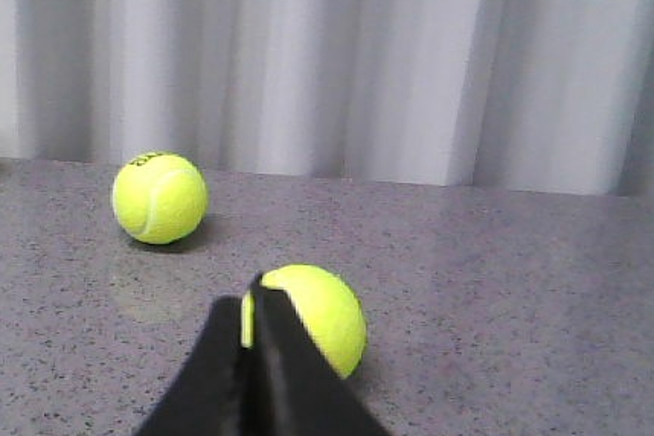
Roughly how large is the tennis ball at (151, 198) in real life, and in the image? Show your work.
Actual span ≈ 6.7 cm
Endpoints: (112, 198), (206, 198)
Apparent span = 206 - 112 = 94 px
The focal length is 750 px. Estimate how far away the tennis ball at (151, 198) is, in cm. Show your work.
Depth = focal length * actual span / apparent span = 750 * 6.7 / 94 = 53.5 cm
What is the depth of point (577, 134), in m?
0.692
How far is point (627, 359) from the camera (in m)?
0.451
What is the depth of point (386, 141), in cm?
70.6
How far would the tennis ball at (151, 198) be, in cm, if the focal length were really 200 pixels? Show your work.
Depth = focal length * actual span / apparent span = 200 * 6.7 / 94 = 14.3 cm
